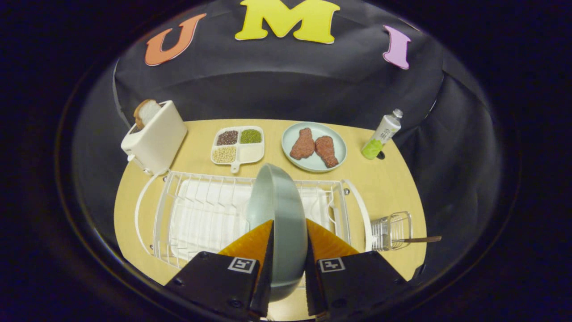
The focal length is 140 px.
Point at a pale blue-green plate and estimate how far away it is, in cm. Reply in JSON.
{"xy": [313, 164], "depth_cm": 41.2}
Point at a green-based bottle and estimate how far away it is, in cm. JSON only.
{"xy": [390, 125], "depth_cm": 31.8}
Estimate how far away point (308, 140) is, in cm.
45.7
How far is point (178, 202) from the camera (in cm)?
28.0
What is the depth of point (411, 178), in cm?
43.5
